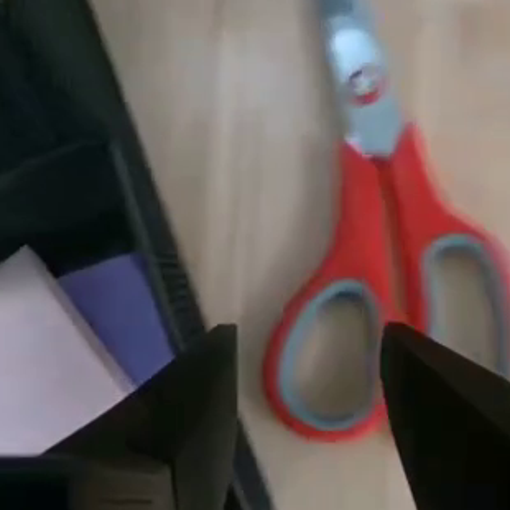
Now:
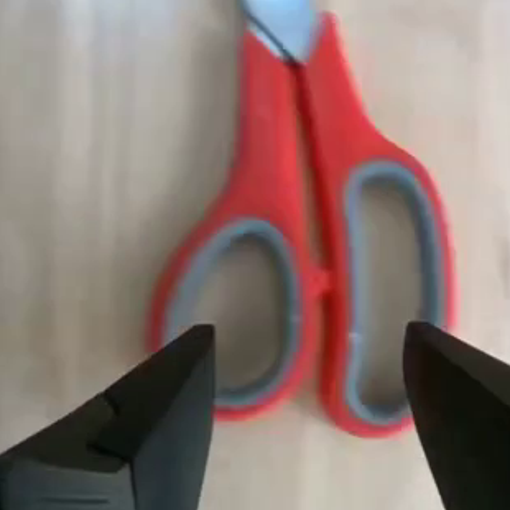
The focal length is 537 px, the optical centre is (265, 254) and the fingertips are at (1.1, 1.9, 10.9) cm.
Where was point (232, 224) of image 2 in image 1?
[332, 284]
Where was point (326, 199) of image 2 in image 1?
[410, 265]
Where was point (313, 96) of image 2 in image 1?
[397, 186]
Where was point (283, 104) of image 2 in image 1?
[373, 193]
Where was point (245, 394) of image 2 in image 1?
[338, 420]
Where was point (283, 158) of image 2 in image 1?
[373, 233]
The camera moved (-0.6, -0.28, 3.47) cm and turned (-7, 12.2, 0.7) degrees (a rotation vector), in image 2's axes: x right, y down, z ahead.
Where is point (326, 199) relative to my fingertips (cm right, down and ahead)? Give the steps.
Match in image 1: (410, 265)
Lens distortion: small
With the camera's turn undone = (410, 265) rotated by (7, -12.2, -0.7) degrees = (292, 199)
Disparity in x = 292 − 326 = -34 px
Pixels from centre = 292 − 265 = 27 px
Depth = (focal length × move right − pixels from centre × move ahead) / disparity = (537 × (-0.6) − 27 × 3.47) / (-34) = (-322.2 − 93.69) / (-34) = -415.89 / (-34) = 12.2 cm
Right of the camera = (x − centre x) × depth / focal length = (326 − 265) × 12.2 / 537 = 1.4 cm
Down from the camera = (y − centre y) × depth / focal length = (199 − 254) × 12.2 / 537 = -1.2 cm
Offset = (right, down, depth) − fingertips = (1.4, -1.2, 12.2) − (1.1, 1.9, 10.9) = (0.3, -3.1, 1.3) cm
Between the fingers? no
